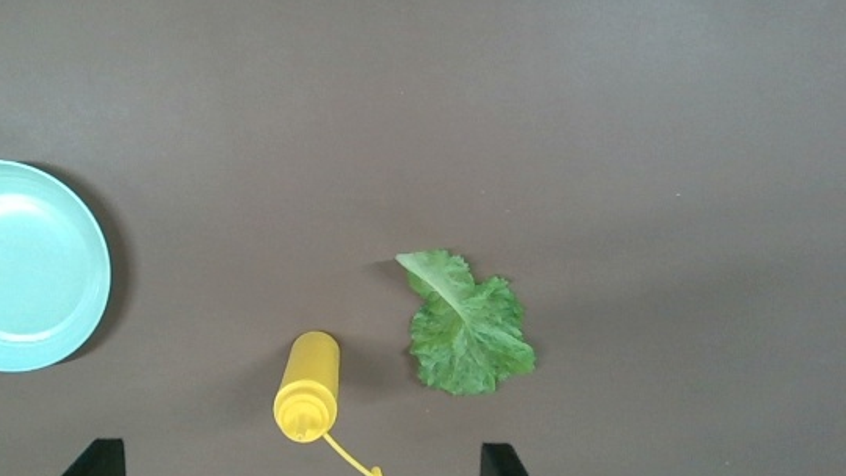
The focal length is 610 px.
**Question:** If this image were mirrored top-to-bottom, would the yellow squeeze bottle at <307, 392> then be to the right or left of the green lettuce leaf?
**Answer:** Left.

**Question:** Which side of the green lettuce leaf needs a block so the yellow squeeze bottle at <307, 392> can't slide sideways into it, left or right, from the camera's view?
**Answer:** Left.

